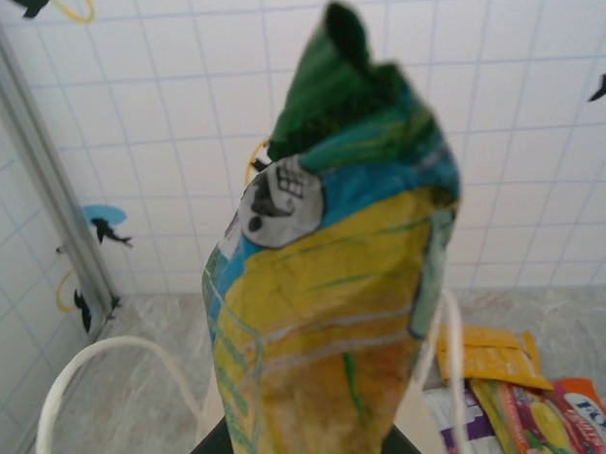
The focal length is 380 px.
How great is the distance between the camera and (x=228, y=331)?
0.231 feet

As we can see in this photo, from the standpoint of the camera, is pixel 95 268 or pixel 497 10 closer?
pixel 497 10

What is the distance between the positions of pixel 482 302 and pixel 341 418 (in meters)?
0.654

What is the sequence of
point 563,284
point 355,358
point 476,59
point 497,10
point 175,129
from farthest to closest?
point 563,284
point 175,129
point 476,59
point 497,10
point 355,358

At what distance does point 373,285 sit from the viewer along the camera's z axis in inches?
2.47

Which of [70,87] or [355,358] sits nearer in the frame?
[355,358]

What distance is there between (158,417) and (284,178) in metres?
0.535

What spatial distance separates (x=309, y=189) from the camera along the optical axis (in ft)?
0.225

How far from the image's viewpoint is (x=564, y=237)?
0.629 metres

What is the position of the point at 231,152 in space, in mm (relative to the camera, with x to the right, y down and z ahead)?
(-106, -110, 564)

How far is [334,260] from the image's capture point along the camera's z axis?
6.5 cm

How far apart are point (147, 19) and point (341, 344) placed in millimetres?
531

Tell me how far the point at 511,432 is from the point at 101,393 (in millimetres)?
530

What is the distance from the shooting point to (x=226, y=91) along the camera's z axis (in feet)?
1.693

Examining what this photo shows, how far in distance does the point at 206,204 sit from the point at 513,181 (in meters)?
0.477

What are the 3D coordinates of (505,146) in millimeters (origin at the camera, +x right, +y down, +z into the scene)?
(291, -116, 549)

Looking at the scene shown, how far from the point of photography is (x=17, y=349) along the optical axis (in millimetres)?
520

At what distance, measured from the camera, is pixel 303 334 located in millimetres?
64

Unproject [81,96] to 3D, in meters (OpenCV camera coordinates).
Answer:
(-0.307, -0.180, 0.523)

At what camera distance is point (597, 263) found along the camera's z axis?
656 millimetres

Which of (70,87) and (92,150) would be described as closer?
(70,87)

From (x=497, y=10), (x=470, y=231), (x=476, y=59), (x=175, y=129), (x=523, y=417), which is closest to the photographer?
(x=523, y=417)
